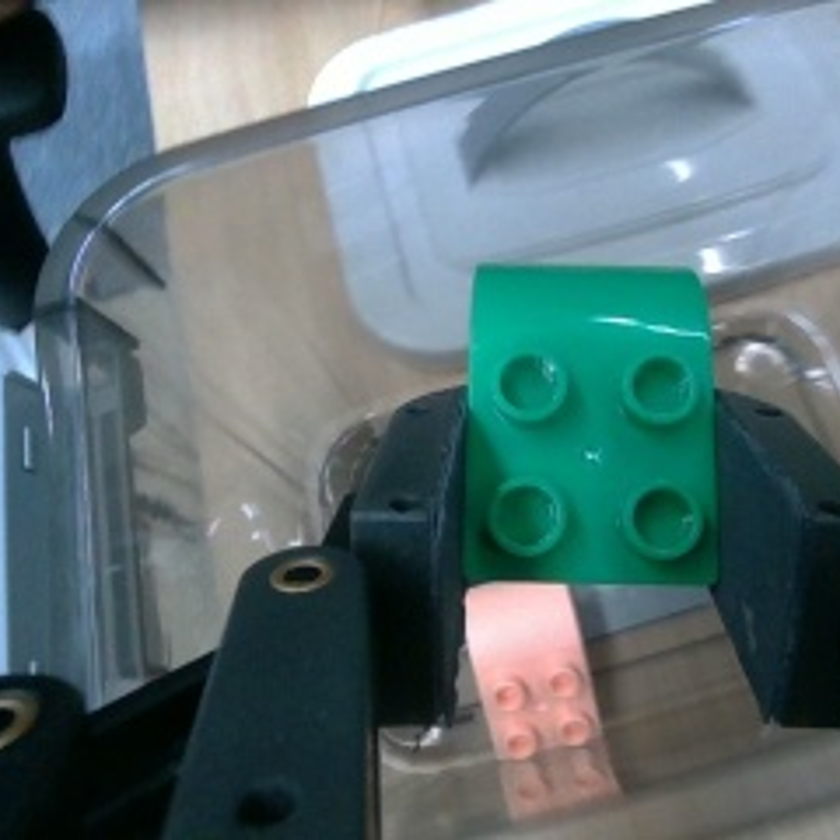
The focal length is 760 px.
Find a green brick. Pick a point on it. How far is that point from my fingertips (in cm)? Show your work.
Where the fingertips would meet: pixel (570, 463), depth ~ 11.2 cm
Green brick: pixel (589, 491), depth ~ 10.3 cm
Forward = object depth - fingertip depth = 10.3 - 11.2 = -0.9 cm
Right of the fingertips ~ 0.2 cm
Down from the fingertips ~ 0.3 cm
Total distance = sqrt(forward**2 + right**2 + down**2) = sqrt((-0.9)**2 + 0.2**2 + 0.3**2) = 1.0 cm
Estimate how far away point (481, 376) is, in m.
0.105
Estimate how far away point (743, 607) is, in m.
0.090
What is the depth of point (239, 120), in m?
0.349
